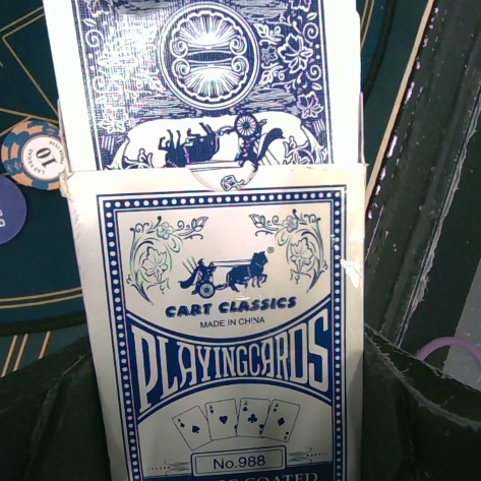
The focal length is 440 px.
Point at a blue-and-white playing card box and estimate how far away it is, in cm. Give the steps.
Location: (222, 346)
Edges: (89, 332), (363, 325)
Span in the image = √((363 - 89)² + (332 - 325)²) = 274 px
Actual span ≈ 6.2 cm
Depth = focal length × actual span / span in the image = 440 × 6.2 / 274 = 10.0 cm
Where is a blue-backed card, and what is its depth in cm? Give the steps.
Location: (201, 82)
Edges: (61, 95), (357, 95)
Span in the image = 357 - 61 = 296 px
Actual span ≈ 6.2 cm
Depth = focal length × actual span / span in the image = 440 × 6.2 / 296 = 9.2 cm
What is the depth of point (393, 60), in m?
0.343
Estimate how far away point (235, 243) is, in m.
0.096
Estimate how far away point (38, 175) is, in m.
0.271
